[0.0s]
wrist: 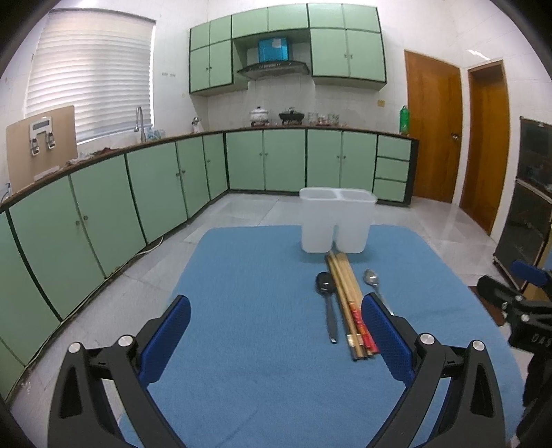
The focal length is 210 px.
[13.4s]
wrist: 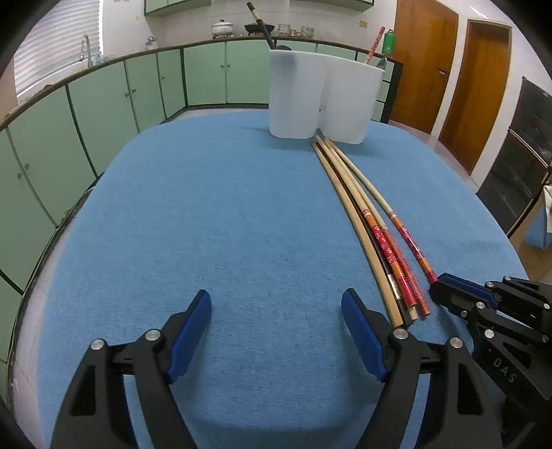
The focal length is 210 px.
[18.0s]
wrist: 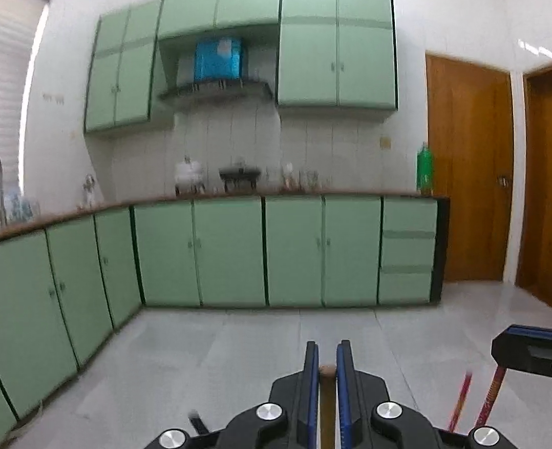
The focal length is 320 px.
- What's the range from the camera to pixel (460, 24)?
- The estimated depth of pixel (460, 24) from the camera is 201.7 cm.
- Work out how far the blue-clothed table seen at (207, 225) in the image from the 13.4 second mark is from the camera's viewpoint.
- The blue-clothed table seen at (207, 225) in the image from the 13.4 second mark lies at roughly 15.8 cm from the camera.
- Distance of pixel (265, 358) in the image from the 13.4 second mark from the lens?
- Measured from the camera, pixel (265, 358) in the image from the 13.4 second mark is 10.2 cm away.
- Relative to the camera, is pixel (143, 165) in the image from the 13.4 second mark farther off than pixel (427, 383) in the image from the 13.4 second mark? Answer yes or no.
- yes
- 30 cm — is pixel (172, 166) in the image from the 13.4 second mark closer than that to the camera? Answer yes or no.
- yes
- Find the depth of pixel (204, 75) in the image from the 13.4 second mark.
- The distance from the camera to pixel (204, 75) in the image from the 13.4 second mark comes out to 154.6 cm.
